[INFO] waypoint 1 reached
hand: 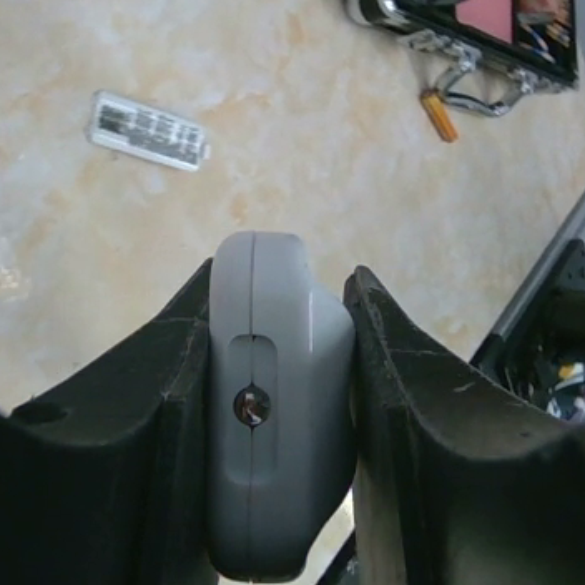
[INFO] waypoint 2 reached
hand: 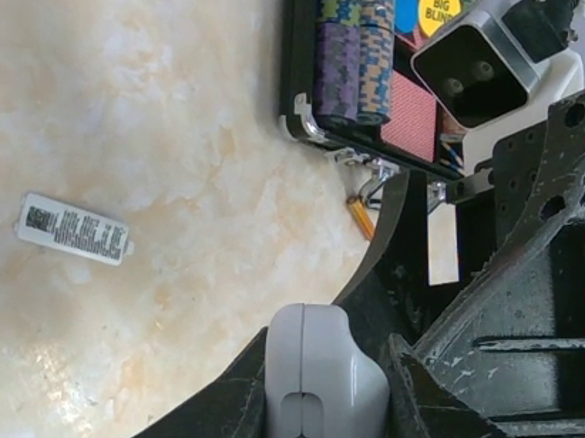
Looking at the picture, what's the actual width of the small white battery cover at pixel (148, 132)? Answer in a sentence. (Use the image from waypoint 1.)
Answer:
The real width of the small white battery cover at pixel (148, 132) is roughly 2.4 centimeters.
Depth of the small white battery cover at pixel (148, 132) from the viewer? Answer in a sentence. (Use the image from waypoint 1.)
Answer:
The range from the camera to the small white battery cover at pixel (148, 132) is 32.5 centimeters.
